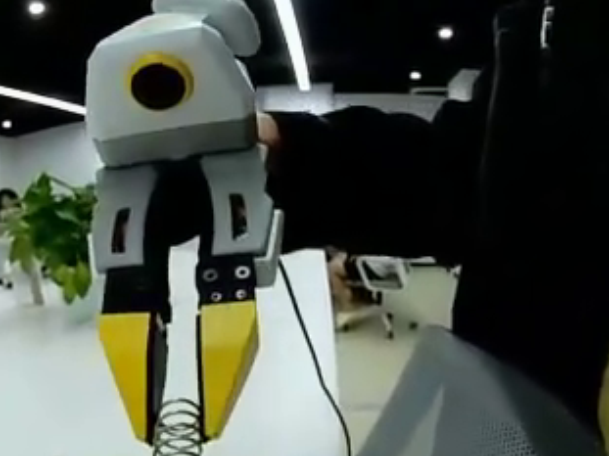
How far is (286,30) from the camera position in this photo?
361.1 centimetres

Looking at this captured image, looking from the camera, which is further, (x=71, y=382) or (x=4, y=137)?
(x=4, y=137)

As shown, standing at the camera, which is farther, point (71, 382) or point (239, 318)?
point (71, 382)

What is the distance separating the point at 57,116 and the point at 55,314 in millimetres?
6006

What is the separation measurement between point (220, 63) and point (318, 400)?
1.514ft

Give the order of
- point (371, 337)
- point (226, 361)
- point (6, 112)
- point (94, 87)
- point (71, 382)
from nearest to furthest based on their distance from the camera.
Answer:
point (226, 361) < point (94, 87) < point (71, 382) < point (371, 337) < point (6, 112)

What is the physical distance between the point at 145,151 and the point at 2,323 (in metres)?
0.88

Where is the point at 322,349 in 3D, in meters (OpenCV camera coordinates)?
(0.036, 0.208, 0.700)

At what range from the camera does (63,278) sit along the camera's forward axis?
738 mm

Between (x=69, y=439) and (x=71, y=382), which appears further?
(x=71, y=382)

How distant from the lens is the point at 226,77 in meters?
0.17

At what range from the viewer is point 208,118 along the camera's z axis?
0.587ft

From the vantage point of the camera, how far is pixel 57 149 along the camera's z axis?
5528mm

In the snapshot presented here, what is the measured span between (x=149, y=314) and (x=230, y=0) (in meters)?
0.15

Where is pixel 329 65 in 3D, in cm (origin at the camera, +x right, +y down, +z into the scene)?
(44.3, -215.5, 525.8)

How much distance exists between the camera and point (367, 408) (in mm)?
2093

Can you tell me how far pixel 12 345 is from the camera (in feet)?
2.06

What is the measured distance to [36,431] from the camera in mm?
363

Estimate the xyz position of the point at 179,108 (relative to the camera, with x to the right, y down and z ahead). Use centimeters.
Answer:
(-5.2, -5.4, 17.1)

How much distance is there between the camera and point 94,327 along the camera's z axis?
0.77m

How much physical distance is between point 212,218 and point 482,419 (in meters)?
0.23

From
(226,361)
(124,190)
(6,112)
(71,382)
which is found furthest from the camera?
(6,112)

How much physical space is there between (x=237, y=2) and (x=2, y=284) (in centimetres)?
148.8
